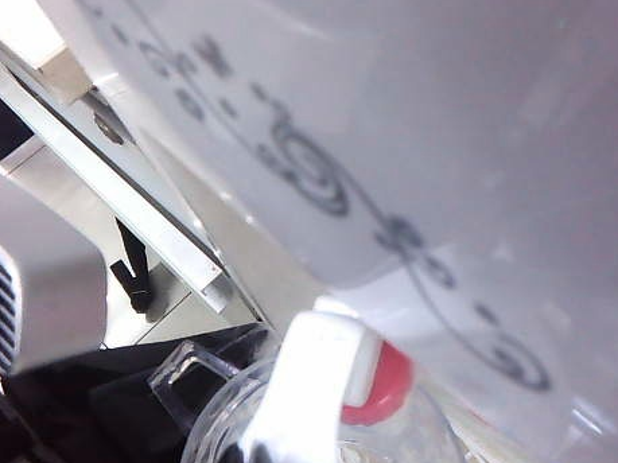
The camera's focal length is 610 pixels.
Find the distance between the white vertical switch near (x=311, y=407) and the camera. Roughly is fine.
Approximately 10 centimeters.
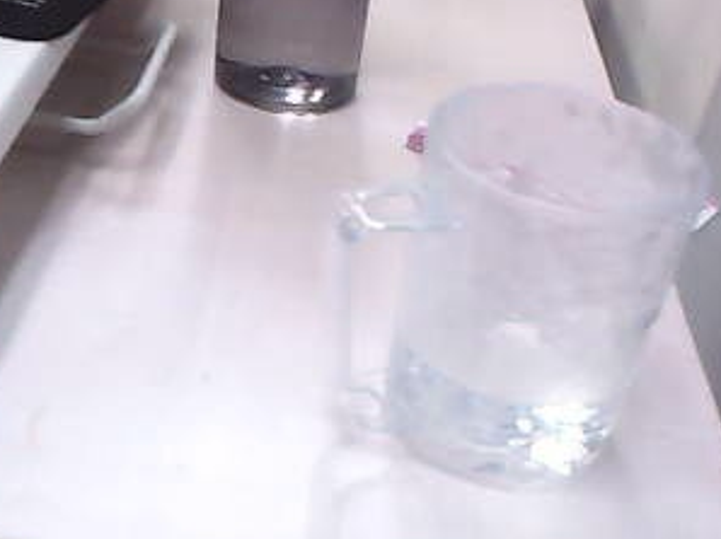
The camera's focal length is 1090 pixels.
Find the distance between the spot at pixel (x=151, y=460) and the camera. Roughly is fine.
Approximately 32 centimeters.
